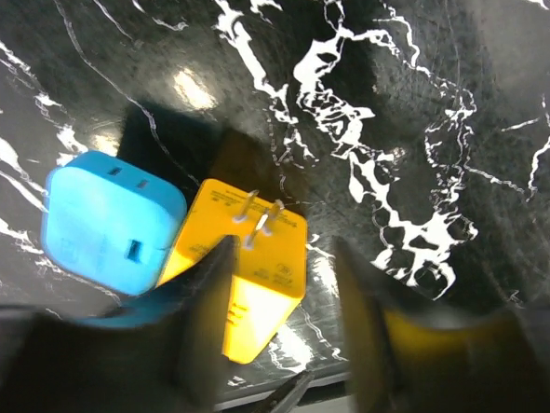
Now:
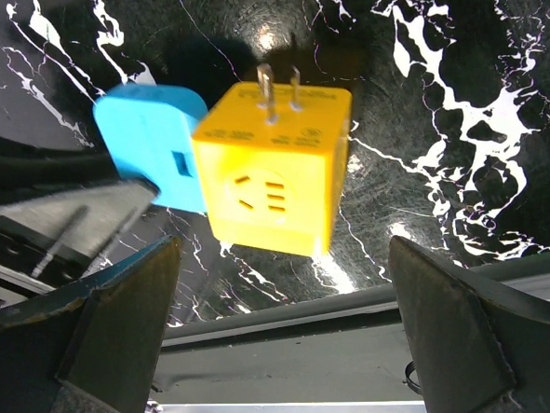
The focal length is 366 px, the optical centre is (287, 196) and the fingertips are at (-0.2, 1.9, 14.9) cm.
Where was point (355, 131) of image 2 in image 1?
[315, 242]
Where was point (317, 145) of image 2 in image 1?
[291, 285]
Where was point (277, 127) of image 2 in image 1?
[254, 254]
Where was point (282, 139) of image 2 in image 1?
[262, 273]
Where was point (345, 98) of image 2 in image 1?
[303, 227]
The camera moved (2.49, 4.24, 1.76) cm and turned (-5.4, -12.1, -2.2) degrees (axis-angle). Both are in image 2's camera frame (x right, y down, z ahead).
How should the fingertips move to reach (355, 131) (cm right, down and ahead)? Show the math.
Same point in image 1: (315, 242)
Lens distortion: small
With the camera's turn undone = (315, 242) rotated by (5.4, 12.1, 2.2) degrees = (394, 211)
Shift in y = 211 - 131 = 80 px
Pixels from centre = 211 - 196 = 15 px
Depth = (focal length × move down - pixels from centre × move ahead) / shift = (366 × 4.24 - 15 × 1.76) / 80 = (1551.84 - 26.4) / 80 = 1525.44 / 80 = 19.1 cm
Right of the camera = (x - centre x) × depth / focal length = (355 - 287) × 19.1 / 366 = 3.5 cm
Down from the camera = (y - centre y) × depth / focal length = (131 - 196) × 19.1 / 366 = -3.4 cm
From the fingertips = (right, down, depth) - fingertips = (3.5, -3.4, 19.1) - (-0.2, 1.9, 14.9) = (3.7, -5.3, 4.2) cm
Between the fingers? no
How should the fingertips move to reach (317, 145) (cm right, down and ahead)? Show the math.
Same point in image 1: (291, 285)
Lens distortion: small
With the camera's turn undone = (291, 285) rotated by (5.4, 12.1, 2.2) degrees = (366, 252)
Shift in y = 252 - 145 = 107 px
Pixels from centre = 252 - 196 = 56 px
Depth = (focal length × move down - pixels from centre × move ahead) / shift = (366 × 4.24 - 56 × 1.76) / 107 = (1551.84 - 98.56) / 107 = 1453.28 / 107 = 13.6 cm
Right of the camera = (x - centre x) × depth / focal length = (317 - 287) × 13.6 / 366 = 1.1 cm
Down from the camera = (y - centre y) × depth / focal length = (145 - 196) × 13.6 / 366 = -1.9 cm
From the fingertips = (right, down, depth) - fingertips = (1.1, -1.9, 13.6) - (-0.2, 1.9, 14.9) = (1.3, -3.8, -1.3) cm
Between the fingers? no
